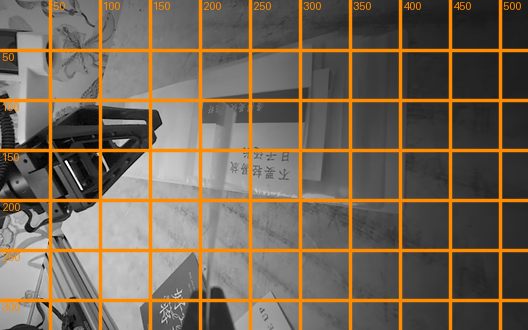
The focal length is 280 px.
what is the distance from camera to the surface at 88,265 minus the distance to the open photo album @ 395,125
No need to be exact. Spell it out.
twenty-six centimetres

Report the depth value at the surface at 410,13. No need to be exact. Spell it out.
twenty-seven centimetres

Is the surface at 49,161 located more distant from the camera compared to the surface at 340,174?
no

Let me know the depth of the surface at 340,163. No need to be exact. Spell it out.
twenty-six centimetres

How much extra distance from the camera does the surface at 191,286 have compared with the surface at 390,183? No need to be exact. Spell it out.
ten centimetres

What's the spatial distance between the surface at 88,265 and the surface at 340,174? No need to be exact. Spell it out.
fifty-two centimetres

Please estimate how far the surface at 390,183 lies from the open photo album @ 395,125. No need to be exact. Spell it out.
five centimetres

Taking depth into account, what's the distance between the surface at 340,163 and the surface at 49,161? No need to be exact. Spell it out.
twenty-four centimetres

